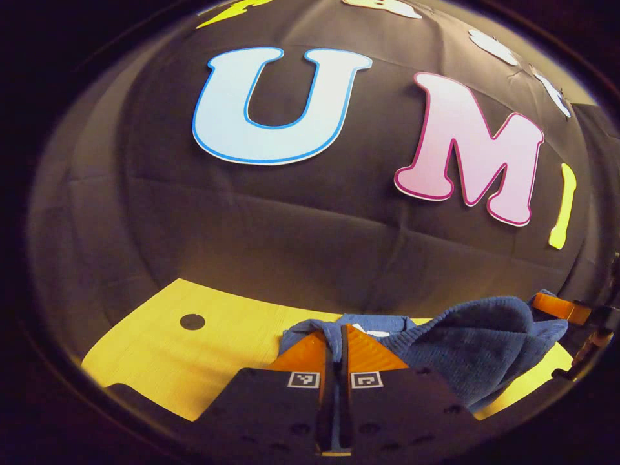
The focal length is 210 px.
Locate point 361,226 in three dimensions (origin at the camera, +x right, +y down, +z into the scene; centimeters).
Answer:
(8.4, -1.2, 32.5)

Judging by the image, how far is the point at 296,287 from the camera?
38.9 cm

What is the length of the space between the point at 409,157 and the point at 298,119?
182mm

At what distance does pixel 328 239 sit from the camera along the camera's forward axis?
1.108 feet

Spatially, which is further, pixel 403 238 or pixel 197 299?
pixel 197 299

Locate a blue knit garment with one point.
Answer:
(478, 348)

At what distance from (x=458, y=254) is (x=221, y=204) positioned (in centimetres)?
46.1

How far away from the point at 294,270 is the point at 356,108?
1.078 ft

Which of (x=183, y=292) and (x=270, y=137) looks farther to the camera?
(x=183, y=292)

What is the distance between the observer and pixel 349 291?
1.240 feet

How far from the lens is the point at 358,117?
0.261 m

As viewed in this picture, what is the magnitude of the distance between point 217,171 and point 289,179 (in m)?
0.129

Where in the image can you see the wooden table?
(181,361)

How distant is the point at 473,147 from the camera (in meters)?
0.242

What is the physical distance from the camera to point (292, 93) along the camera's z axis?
256 mm

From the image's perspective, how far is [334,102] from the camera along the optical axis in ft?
0.837

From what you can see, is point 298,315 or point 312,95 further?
point 298,315

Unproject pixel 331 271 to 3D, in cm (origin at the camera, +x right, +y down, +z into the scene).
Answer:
(3.8, 8.0, 36.2)

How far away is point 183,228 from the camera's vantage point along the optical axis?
0.365 m
